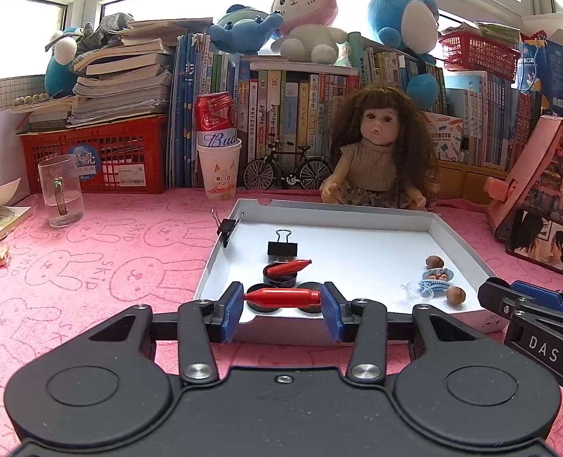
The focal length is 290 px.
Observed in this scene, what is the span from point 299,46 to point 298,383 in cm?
58.1

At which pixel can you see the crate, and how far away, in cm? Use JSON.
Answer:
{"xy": [106, 155], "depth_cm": 46.9}

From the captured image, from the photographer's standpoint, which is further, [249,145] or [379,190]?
[249,145]

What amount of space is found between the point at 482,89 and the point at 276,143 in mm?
489

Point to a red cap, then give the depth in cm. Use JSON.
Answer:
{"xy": [282, 297], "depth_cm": 15.9}

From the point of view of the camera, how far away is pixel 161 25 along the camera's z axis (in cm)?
40.3

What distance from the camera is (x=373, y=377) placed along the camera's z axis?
5.8 centimetres

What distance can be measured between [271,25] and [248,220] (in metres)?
0.383

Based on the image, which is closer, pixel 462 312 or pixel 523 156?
pixel 462 312

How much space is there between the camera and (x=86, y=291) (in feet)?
0.783

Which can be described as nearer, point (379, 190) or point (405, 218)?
point (405, 218)

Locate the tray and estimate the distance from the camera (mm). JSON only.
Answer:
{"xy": [362, 224], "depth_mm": 405}

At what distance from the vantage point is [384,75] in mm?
509

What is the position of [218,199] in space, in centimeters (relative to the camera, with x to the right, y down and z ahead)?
(-11.0, -5.1, 48.6)

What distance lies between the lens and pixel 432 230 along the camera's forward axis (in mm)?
395

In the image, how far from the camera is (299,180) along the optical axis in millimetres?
538

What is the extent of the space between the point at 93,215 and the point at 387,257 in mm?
450

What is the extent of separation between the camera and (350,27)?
0.523 meters

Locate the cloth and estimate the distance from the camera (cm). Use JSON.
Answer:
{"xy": [95, 270], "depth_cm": 27.2}

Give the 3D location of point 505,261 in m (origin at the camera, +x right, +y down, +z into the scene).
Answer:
(0.345, 0.054, 0.337)

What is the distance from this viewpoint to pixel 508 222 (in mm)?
374
